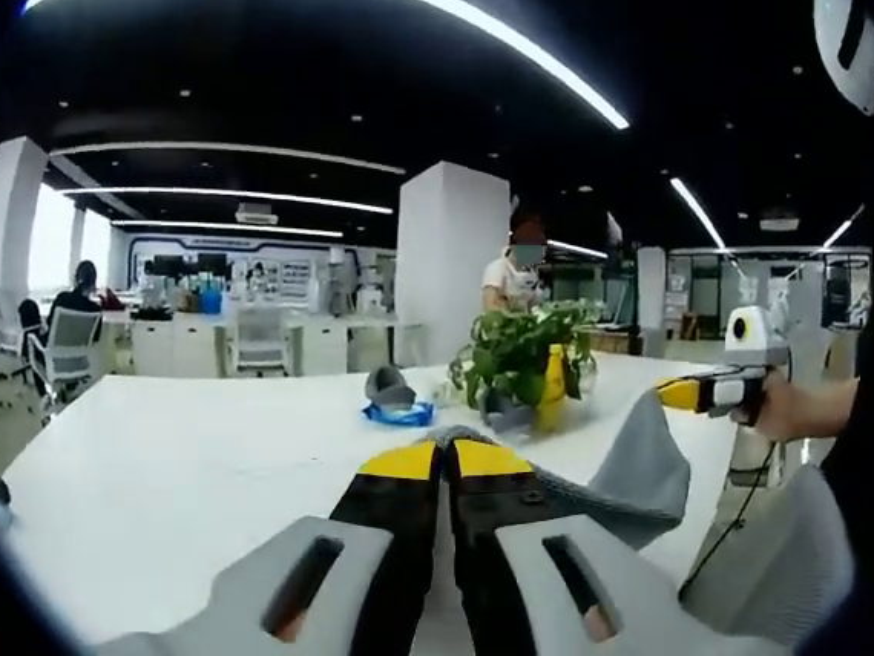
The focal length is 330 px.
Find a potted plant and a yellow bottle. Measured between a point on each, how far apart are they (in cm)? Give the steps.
Potted plant: pixel (500, 368), depth ~ 77.6 cm
Yellow bottle: pixel (554, 391), depth ~ 71.2 cm
Gap in the image plane ~ 12.9 cm
Depth gap = 77.6 - 71.2 = 6.4 cm
Straight-line distance = sqrt(gap in the image plane**2 + depth gap**2) = sqrt(12.9**2 + 6.4**2) = 14.4 cm
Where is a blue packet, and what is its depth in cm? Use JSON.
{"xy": [417, 414], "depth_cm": 74.5}
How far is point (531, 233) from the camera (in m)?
1.815
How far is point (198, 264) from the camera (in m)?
4.420
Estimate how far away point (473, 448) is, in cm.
9.8
